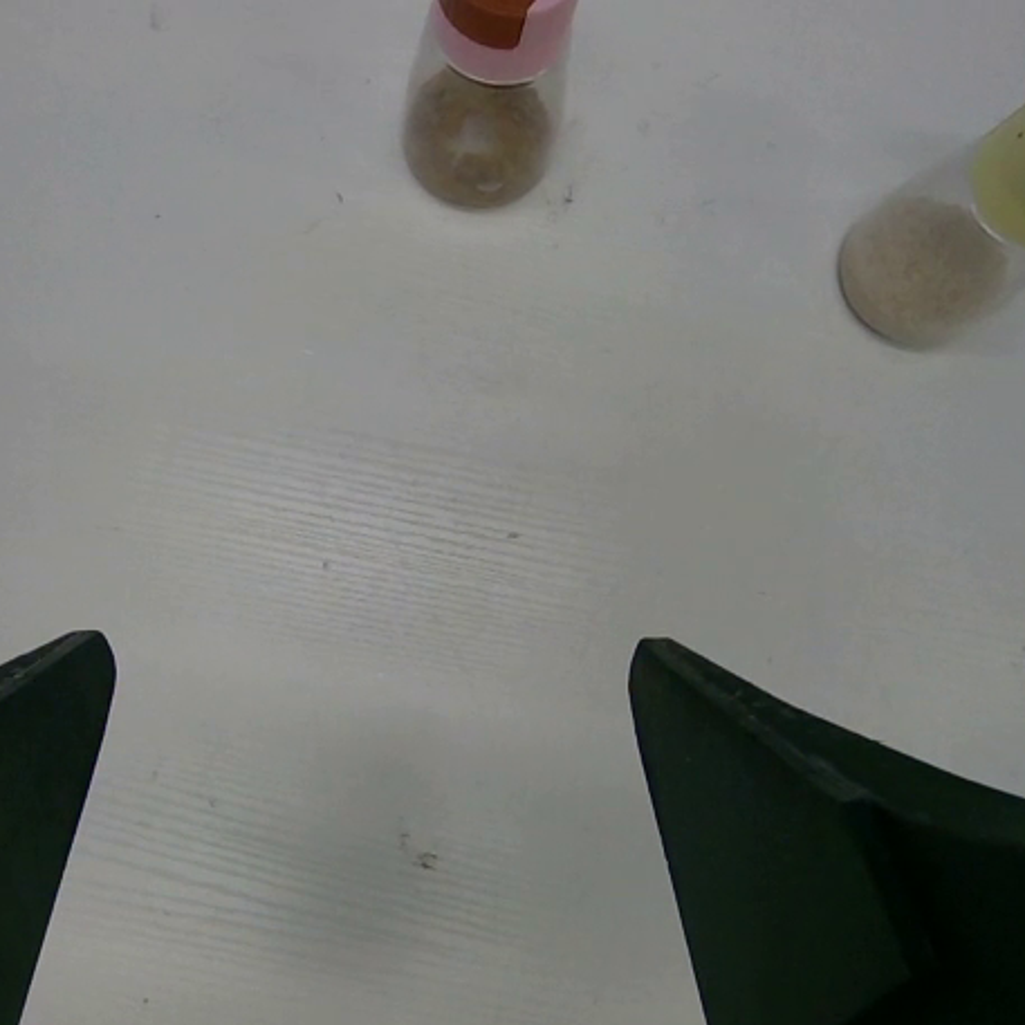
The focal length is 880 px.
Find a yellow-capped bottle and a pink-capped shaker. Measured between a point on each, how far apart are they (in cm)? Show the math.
Yellow-capped bottle: at (983, 223), depth ~ 28.9 cm
Pink-capped shaker: at (490, 72), depth ~ 28.5 cm
Offset in the image plane ~ 17.2 cm
Depth offset = 28.9 - 28.5 = 0.4 cm
Total distance = sqrt(offset in the image plane**2 + depth offset**2) = sqrt(17.2**2 + 0.4**2) = 17.2 cm
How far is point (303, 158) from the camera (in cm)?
36.4
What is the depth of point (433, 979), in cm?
32.6
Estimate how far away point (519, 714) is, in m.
0.338
